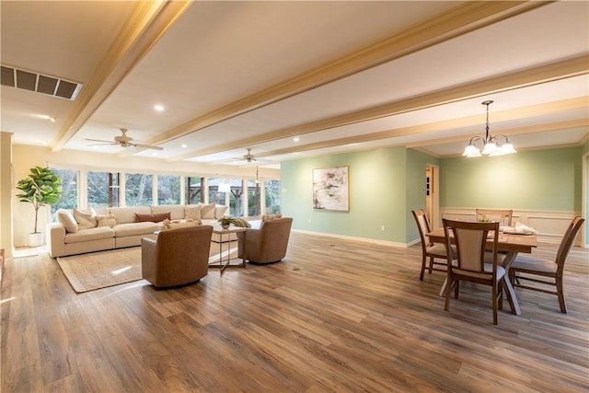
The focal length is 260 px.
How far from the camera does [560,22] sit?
72.1 inches

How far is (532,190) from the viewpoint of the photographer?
631 cm

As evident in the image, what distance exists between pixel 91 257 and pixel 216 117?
3.80 metres

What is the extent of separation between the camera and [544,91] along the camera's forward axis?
302 cm

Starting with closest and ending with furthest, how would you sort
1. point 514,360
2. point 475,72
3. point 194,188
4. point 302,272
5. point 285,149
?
point 514,360, point 475,72, point 302,272, point 285,149, point 194,188

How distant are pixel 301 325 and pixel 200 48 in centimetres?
268

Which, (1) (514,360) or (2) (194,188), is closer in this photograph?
(1) (514,360)

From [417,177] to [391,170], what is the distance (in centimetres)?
79

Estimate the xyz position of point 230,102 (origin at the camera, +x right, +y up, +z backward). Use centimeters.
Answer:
(-87, 127, -350)

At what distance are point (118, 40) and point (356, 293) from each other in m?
3.57

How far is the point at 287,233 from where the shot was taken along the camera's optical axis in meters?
4.79

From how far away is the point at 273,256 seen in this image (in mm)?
4613

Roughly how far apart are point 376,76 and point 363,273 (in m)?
2.82

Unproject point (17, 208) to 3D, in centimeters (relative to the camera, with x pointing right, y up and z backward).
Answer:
(-661, -29, -614)

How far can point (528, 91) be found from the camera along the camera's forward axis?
118 inches

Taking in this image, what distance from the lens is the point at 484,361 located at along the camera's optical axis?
6.42ft

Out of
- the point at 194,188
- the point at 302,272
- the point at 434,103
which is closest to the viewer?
the point at 434,103

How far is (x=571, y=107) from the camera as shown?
3.26 m

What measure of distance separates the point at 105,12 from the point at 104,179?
708cm

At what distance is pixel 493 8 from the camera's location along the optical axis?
65.3 inches

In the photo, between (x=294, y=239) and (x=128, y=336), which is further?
(x=294, y=239)

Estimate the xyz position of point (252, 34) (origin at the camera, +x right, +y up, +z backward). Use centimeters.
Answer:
(-32, 126, -200)

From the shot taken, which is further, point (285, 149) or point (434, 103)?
point (285, 149)
